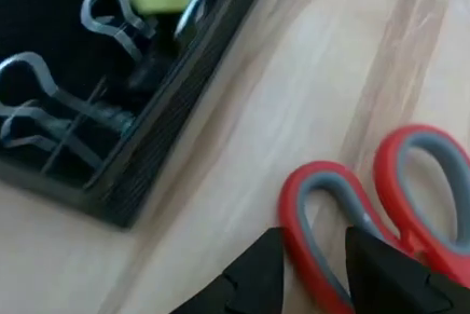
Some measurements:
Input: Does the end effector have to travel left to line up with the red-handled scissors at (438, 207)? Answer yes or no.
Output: No
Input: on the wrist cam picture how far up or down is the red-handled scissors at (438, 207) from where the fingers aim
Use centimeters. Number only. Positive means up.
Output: 1.0
